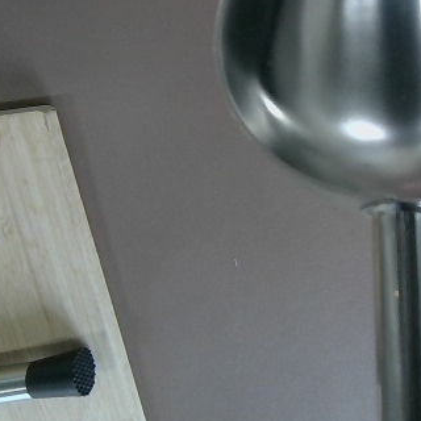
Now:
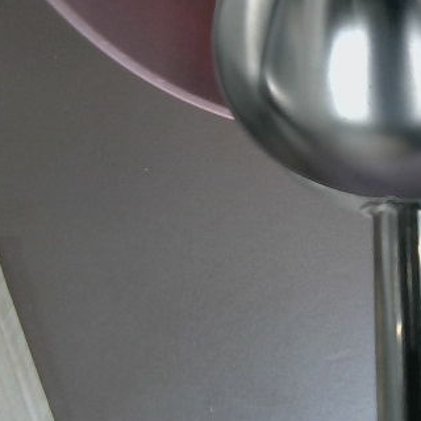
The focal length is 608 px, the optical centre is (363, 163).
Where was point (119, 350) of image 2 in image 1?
[154, 202]
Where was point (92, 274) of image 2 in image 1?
[129, 125]
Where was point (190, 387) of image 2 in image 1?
[215, 239]
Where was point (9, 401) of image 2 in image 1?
[67, 246]
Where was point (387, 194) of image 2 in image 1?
moved
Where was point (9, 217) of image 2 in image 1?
[64, 75]
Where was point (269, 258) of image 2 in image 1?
hidden
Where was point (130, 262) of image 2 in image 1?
[158, 112]
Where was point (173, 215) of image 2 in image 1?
[188, 64]
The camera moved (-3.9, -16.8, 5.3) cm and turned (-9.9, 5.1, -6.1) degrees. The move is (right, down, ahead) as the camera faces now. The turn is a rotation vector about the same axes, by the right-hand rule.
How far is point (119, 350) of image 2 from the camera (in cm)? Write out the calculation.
Same point in image 1: (154, 202)
Lens distortion: small
With the camera's turn undone = (154, 202) rotated by (9.9, -5.1, 6.1) degrees = (92, 70)
Shift in y = 70 - 350 = -280 px
Pixels from centre = 70 - 163 = -93 px
Depth = (focal length * move down - pixels from centre * move ahead) / shift = (608 * (-16.8) - (-93) * 5.3) / (-280) = (-10214.4 - (-492.9)) / (-280) = -9721.5 / (-280) = 34.7 cm
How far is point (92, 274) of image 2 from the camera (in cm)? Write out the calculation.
Same point in image 1: (129, 125)
Lens distortion: small
With the camera's turn undone = (129, 125) rotated by (9.9, -5.1, 6.1) degrees = (68, -16)
Shift in y = -16 - 274 = -290 px
Pixels from centre = -16 - 163 = -179 px
Depth = (focal length * move down - pixels from centre * move ahead) / shift = (608 * (-16.8) - (-179) * 5.3) / (-290) = (-10214.4 - (-948.7)) / (-290) = -9265.7 / (-290) = 32.0 cm
